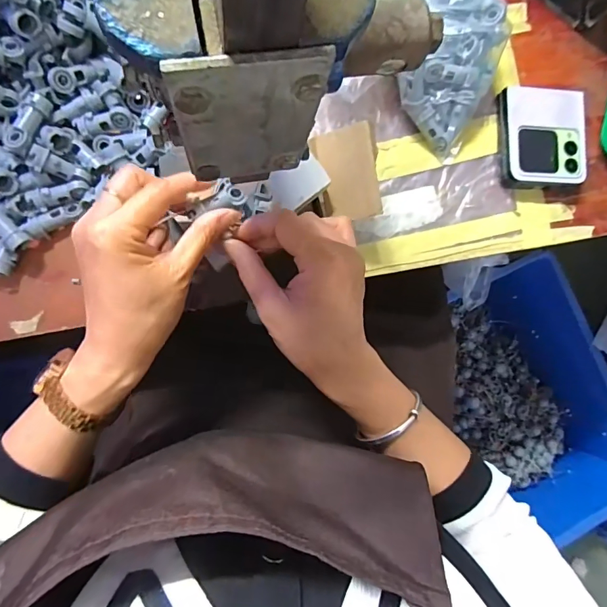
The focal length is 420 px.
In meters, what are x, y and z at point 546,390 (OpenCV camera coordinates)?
(0.614, 0.220, 1.062)

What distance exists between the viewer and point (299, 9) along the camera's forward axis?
0.110 meters

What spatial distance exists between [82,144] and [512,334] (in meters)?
1.085

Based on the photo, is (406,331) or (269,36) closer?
(269,36)

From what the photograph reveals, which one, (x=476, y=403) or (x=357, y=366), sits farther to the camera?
(x=476, y=403)

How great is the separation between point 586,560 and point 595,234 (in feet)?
4.268

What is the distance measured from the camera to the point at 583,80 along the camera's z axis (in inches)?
16.58

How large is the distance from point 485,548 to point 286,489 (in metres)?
0.164

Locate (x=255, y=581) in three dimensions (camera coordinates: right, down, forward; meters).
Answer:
(-0.024, 0.137, 0.207)

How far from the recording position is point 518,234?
396mm

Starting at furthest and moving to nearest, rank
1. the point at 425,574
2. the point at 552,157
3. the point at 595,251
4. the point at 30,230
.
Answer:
the point at 595,251 > the point at 552,157 > the point at 30,230 > the point at 425,574

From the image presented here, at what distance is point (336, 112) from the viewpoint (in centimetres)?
37.6

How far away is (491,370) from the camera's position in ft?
3.227

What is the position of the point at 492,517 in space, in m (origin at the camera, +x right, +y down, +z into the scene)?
(0.144, 0.163, 0.319)

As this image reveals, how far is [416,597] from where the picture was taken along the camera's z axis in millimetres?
187

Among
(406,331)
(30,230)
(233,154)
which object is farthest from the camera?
(406,331)

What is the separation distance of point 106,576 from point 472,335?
0.939m

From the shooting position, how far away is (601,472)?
961 mm

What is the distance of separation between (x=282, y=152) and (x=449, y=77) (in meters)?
0.236

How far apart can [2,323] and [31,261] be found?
53 mm

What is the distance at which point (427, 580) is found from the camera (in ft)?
0.684

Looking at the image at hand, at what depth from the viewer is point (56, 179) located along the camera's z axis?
1.060ft

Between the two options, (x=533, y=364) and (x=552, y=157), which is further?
(x=533, y=364)
